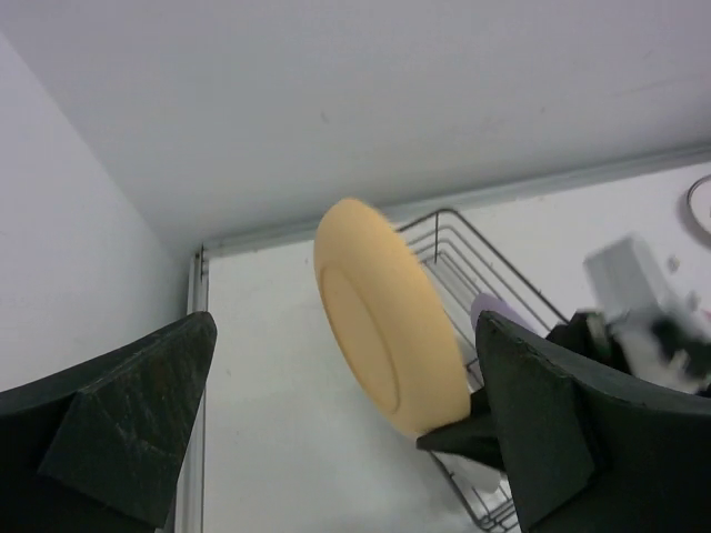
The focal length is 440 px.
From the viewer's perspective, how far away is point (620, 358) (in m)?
0.20

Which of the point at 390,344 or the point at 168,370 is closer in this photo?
the point at 168,370

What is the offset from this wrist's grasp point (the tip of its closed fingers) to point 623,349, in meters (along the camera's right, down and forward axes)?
(0.129, 0.019, 0.050)

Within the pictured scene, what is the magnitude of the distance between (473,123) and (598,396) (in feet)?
2.51

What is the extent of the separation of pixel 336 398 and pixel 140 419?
1.865 feet

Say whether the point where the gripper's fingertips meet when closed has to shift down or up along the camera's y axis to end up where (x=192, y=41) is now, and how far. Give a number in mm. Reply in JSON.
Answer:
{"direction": "up", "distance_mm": 332}

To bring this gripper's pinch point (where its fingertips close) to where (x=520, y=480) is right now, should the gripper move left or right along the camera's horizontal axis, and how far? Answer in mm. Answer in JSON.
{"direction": "right", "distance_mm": 47}

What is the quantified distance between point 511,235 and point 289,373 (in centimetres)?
46.0

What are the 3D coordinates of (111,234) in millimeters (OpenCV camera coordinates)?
(-399, -61, 696)

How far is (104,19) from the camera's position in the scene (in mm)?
549

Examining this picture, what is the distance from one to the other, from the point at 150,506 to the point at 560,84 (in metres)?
0.83

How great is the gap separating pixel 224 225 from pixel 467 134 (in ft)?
1.62

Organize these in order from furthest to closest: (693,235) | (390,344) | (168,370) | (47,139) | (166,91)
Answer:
1. (693,235)
2. (166,91)
3. (47,139)
4. (390,344)
5. (168,370)

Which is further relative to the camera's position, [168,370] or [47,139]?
[47,139]

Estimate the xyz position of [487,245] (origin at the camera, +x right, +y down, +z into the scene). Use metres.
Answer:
(0.229, -0.047, 0.772)

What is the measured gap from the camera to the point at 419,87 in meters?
0.69

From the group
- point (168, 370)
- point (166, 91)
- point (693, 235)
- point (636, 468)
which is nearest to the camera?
point (636, 468)

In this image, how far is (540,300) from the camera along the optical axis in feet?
2.31

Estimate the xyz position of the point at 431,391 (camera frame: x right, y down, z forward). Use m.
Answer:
(0.042, 0.069, 0.252)

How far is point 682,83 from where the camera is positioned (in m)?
0.77

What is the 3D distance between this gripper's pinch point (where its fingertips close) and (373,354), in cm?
15.8

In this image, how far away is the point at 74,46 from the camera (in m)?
0.57

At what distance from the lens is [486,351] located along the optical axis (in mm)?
138

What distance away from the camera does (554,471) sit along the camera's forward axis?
3.54 inches

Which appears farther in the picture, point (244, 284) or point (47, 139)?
point (244, 284)

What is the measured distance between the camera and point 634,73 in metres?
0.74

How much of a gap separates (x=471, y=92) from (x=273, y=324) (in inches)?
20.02
